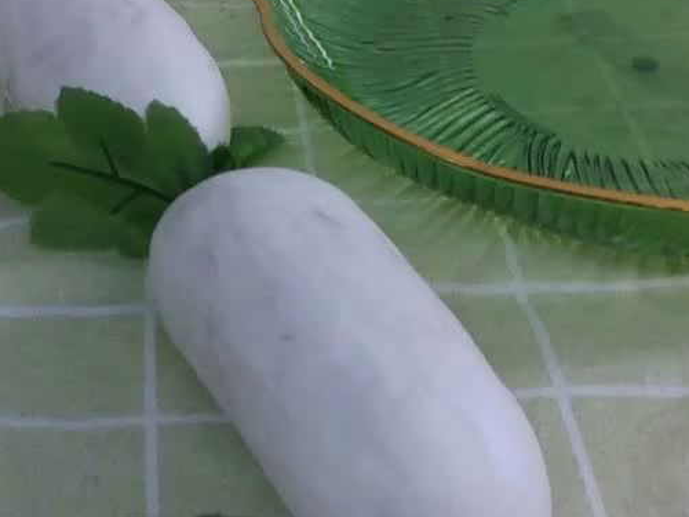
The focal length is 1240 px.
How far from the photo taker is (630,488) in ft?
0.93

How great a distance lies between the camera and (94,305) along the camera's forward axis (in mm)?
318

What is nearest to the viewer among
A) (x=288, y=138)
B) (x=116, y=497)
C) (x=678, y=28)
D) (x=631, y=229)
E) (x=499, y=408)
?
(x=499, y=408)

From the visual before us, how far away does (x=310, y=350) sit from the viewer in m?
0.24

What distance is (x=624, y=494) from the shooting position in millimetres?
281

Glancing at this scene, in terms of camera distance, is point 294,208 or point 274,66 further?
point 274,66

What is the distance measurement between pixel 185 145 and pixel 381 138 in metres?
0.05

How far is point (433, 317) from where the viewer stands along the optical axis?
0.25 m

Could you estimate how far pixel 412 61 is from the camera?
0.41m

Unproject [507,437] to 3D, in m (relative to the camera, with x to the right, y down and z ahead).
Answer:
(0.030, 0.034, 0.240)

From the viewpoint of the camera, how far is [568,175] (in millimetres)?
369

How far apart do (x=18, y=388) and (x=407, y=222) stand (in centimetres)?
11.8

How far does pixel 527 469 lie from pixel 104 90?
0.15 m

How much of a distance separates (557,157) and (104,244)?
5.30 inches

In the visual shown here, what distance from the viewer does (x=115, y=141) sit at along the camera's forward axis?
1.003 feet

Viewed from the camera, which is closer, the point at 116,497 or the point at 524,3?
the point at 116,497

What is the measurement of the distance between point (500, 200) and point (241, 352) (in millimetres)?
100

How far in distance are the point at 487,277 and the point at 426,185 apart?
0.03 metres

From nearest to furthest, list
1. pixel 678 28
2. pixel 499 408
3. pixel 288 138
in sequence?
pixel 499 408 < pixel 288 138 < pixel 678 28

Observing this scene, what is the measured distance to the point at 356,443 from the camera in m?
0.23

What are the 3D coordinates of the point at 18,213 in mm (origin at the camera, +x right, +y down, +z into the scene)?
(-92, -13, 346)

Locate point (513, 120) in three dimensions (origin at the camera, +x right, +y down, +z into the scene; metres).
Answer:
(0.050, -0.041, 0.388)

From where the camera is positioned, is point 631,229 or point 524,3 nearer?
point 631,229
